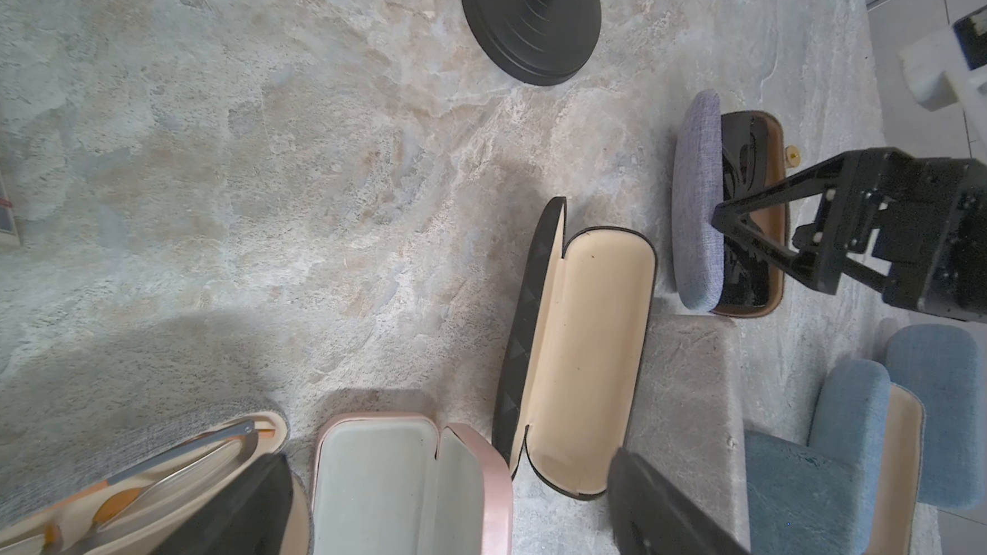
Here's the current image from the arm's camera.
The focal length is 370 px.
Wrist-cam up/down from the gripper axis toward the open pink case at [395, 483] ... down
the open black case at [580, 354] L/R of the gripper ... right
TCP advance needed to reach the open pink case at [395, 483] ... 72 millimetres
fingertip plane to the open black case at [580, 354] ... 138 millimetres
the open pink case at [395, 483] lateral offset from jaws ... left 31 millimetres
